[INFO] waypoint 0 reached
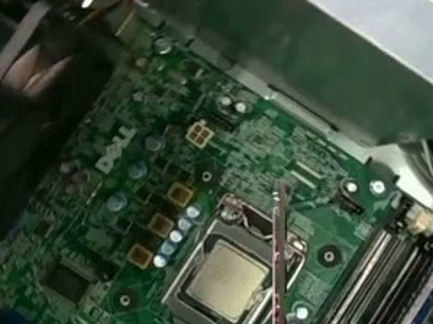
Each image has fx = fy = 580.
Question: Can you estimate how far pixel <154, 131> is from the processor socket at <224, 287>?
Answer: 8.7 cm

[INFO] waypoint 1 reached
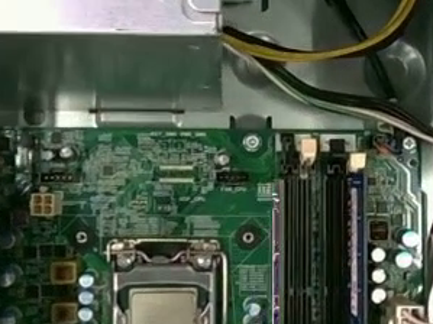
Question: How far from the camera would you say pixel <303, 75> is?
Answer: 27.2 cm

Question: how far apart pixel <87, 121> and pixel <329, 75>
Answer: 11.6 cm

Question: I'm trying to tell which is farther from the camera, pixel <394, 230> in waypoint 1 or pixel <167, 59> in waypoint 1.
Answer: Pixel <394, 230> in waypoint 1

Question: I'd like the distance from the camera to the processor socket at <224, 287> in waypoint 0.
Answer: 28.8 cm

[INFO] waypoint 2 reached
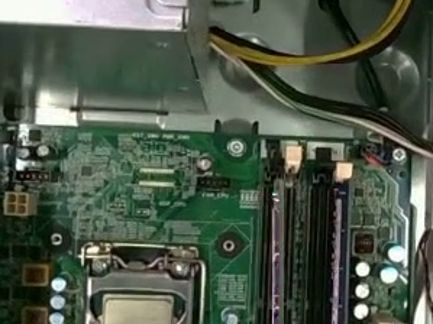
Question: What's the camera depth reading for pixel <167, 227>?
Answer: 25.4 cm

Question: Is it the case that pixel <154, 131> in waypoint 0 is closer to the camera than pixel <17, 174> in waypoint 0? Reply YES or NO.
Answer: NO

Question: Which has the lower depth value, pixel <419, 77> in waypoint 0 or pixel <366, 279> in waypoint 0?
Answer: Pixel <419, 77> in waypoint 0

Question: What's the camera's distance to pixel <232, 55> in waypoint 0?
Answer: 29.1 cm

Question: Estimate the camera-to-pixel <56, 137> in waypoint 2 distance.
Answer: 25.6 cm

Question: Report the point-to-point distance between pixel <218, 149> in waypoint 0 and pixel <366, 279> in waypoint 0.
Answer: 10.0 cm

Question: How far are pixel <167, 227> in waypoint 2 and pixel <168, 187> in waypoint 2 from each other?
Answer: 1.8 cm

